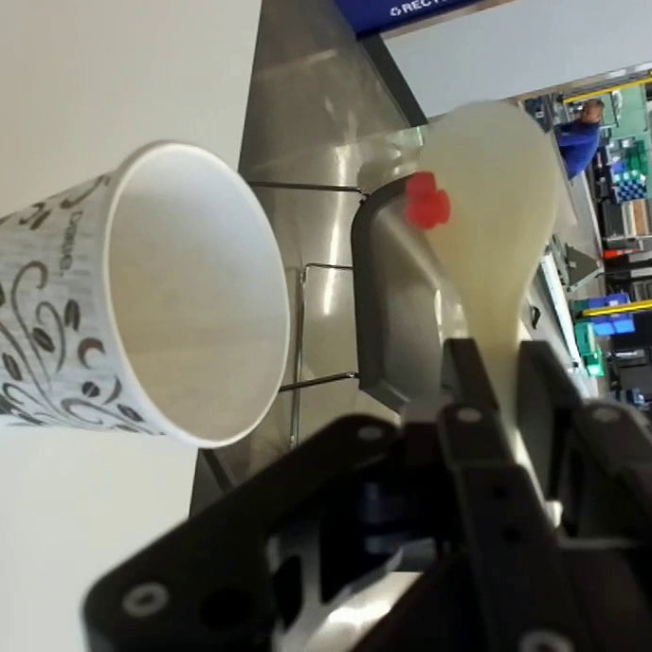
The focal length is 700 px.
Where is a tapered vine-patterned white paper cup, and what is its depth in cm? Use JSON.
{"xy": [61, 305], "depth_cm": 17.4}
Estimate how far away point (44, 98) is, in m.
0.30
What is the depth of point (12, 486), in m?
0.27
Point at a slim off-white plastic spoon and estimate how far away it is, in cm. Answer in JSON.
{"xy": [500, 182], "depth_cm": 18.2}
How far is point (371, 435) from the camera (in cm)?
11.8
